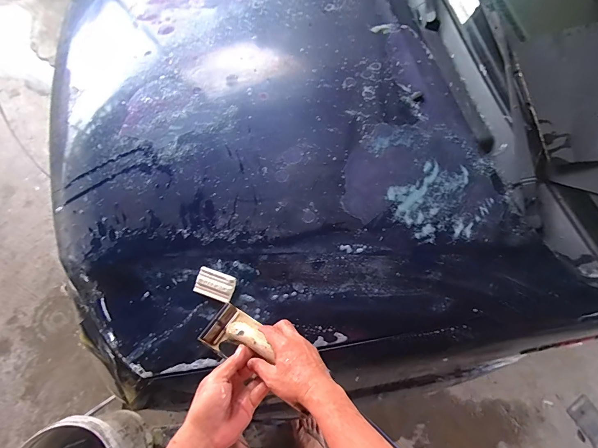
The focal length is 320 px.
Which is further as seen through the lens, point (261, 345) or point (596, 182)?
point (596, 182)

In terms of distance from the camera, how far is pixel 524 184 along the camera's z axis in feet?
2.168

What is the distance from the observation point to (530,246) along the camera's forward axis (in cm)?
60.0

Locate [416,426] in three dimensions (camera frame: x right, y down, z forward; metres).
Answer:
(0.620, 1.068, 1.679)

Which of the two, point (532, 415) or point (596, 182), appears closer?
point (596, 182)

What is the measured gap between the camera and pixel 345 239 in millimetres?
637

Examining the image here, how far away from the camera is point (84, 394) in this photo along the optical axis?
1690mm

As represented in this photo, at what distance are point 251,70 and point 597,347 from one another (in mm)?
2519

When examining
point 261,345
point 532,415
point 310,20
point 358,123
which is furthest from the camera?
point 532,415

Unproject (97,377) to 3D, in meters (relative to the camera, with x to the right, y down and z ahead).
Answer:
(-1.188, 0.903, 1.870)

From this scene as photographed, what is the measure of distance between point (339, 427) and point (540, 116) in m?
0.717

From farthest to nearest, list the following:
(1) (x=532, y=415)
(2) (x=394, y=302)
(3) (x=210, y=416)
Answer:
(1) (x=532, y=415)
(2) (x=394, y=302)
(3) (x=210, y=416)

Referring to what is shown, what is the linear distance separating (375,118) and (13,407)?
2.322 metres

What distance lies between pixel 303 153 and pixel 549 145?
504 mm

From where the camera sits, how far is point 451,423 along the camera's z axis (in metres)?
1.705

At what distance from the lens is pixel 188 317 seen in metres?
0.659

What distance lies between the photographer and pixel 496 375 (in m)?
1.815

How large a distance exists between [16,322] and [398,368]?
7.323 feet

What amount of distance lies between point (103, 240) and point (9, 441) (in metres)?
1.809

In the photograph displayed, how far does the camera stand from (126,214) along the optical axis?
2.378 feet

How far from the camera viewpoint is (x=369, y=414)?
5.542ft

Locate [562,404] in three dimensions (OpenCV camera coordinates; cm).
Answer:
(150.8, 103.6, 182.0)

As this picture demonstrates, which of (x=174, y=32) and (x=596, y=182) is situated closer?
(x=596, y=182)
